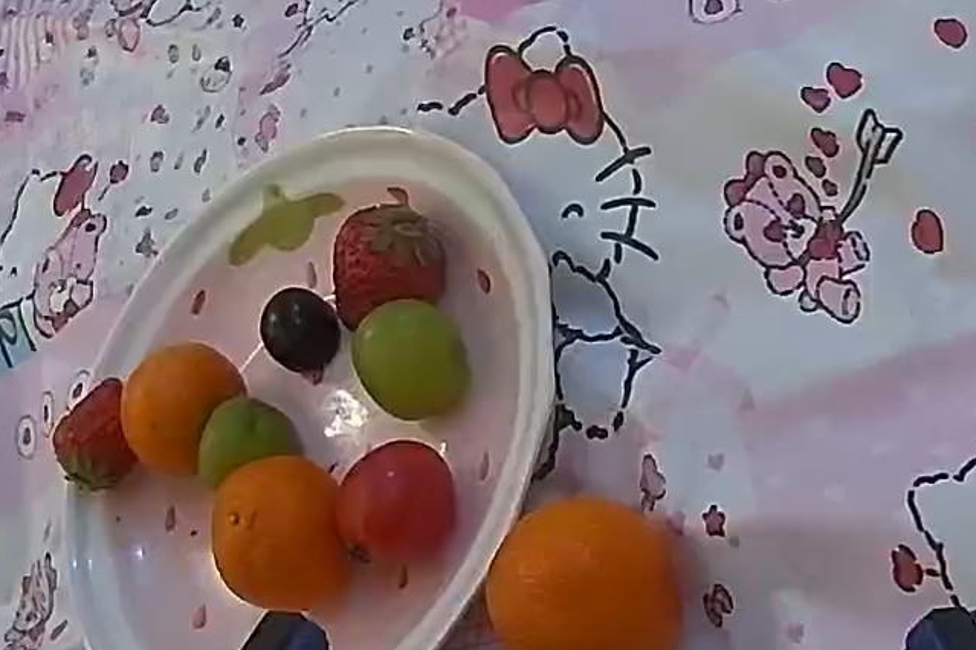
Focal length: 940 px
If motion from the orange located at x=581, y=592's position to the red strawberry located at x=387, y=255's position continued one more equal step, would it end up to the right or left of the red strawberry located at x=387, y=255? left
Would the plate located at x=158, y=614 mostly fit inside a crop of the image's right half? no
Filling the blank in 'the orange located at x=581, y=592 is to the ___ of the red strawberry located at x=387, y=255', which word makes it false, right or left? left
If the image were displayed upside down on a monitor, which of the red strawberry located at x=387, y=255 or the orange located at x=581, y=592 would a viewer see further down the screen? the red strawberry
